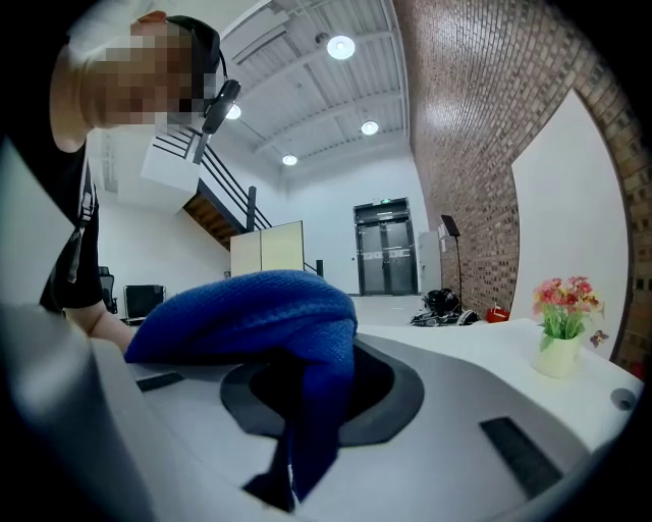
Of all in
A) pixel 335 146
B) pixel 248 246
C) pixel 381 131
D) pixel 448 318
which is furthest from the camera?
pixel 335 146

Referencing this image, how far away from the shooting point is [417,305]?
11.839 ft

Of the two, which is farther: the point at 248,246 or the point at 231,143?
the point at 231,143

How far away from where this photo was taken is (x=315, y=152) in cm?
635.5

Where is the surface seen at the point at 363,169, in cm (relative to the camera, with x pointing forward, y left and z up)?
(569.1, -152.3, 354.6)

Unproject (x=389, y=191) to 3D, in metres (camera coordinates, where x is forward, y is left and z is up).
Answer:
(5.288, -2.402, 2.469)

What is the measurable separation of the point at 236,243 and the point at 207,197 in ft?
4.218

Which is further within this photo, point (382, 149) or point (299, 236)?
point (382, 149)

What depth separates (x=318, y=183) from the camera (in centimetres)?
646.8

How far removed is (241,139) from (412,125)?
248.92 inches

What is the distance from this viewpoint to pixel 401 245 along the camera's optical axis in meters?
5.198

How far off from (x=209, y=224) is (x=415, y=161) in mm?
7288

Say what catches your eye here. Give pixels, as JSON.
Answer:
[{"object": "small pot", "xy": [557, 357]}, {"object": "cloth", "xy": [254, 316]}]

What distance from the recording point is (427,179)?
384.7 cm

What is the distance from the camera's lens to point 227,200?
4.015 m

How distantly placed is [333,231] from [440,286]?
422.4 cm

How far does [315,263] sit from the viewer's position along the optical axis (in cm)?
638.1

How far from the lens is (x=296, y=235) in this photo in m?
2.666
